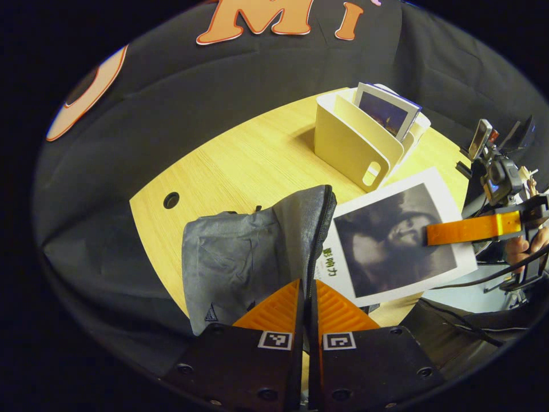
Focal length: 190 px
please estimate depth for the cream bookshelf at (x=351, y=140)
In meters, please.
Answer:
0.352
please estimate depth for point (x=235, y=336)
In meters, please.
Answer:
0.063
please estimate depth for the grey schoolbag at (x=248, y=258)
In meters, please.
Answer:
0.332
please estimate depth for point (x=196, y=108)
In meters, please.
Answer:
0.419
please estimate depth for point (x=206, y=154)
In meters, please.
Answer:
0.540
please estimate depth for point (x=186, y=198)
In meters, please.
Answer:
0.461
